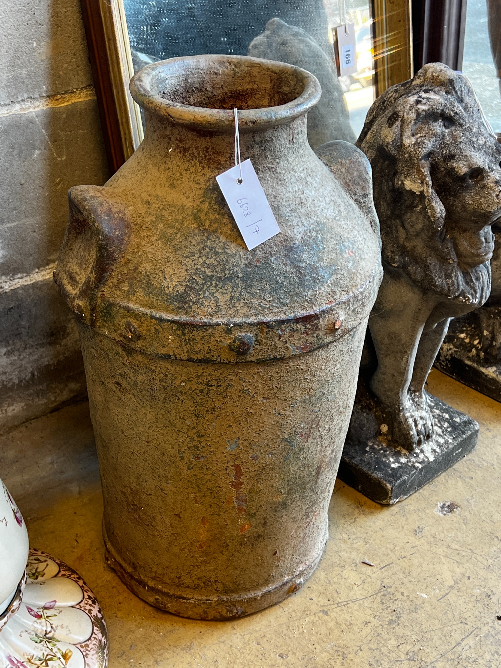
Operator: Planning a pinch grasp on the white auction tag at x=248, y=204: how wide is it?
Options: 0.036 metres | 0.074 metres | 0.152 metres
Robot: 0.036 metres
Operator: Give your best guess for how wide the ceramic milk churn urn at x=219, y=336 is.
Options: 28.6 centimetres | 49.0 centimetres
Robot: 28.6 centimetres
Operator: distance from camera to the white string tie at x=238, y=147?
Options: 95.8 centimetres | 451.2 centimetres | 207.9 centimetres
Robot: 95.8 centimetres
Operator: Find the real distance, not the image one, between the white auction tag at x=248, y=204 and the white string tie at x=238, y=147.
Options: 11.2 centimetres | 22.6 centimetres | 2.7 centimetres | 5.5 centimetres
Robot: 5.5 centimetres
